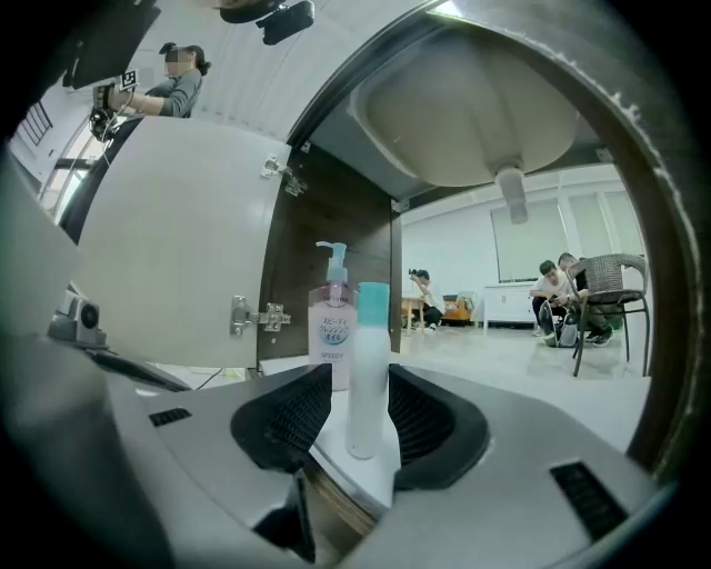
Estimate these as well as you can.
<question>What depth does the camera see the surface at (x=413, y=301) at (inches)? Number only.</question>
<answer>76.7</answer>
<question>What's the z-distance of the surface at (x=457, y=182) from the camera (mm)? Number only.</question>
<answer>313</answer>
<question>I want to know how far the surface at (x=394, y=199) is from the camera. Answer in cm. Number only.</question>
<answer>59.0</answer>
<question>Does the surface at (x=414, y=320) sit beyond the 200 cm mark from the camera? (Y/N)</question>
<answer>Y</answer>
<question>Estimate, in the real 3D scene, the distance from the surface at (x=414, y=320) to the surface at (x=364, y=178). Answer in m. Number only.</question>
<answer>2.375</answer>
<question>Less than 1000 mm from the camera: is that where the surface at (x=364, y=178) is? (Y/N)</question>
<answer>Y</answer>
